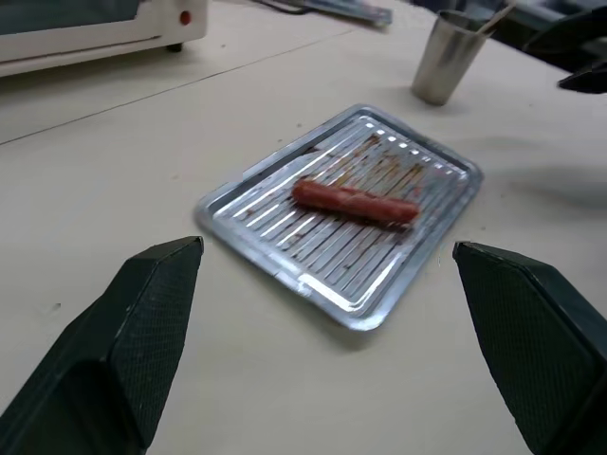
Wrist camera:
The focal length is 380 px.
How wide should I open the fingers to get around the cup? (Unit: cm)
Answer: About 5.4 cm.
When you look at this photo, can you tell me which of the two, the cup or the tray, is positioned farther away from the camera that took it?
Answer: The cup.
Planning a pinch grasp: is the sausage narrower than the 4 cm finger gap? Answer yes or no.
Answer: Yes.
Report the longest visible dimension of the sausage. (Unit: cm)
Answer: About 9.3 cm.
